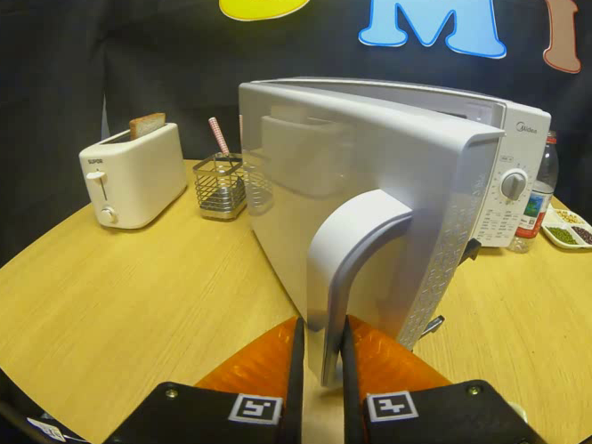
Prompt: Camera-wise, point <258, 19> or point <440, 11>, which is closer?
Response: point <440, 11>

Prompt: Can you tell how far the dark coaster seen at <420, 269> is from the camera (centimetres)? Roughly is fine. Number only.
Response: no dark coaster in this image

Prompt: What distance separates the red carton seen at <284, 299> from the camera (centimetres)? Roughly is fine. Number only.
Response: not in the image

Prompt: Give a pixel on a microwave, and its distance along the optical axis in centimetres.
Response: <510, 141>, 27 centimeters

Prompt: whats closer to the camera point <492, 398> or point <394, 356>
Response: point <492, 398>

